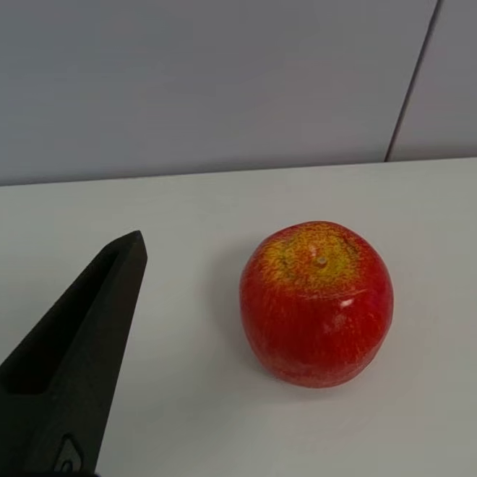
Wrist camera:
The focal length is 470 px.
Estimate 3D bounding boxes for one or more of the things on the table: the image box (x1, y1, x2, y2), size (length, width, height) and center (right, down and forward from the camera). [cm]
- red apple: [240, 221, 393, 387], [7.1, 6.7, 7.2], [3.7, 4.1, 23.4] cm

